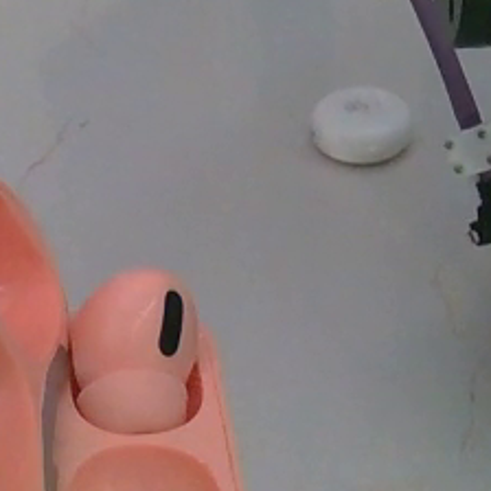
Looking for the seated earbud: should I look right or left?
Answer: left
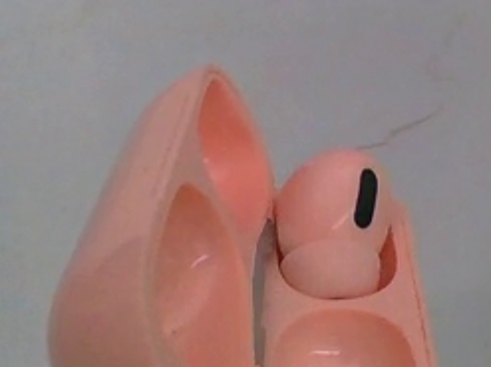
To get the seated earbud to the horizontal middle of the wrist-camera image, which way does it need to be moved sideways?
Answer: left
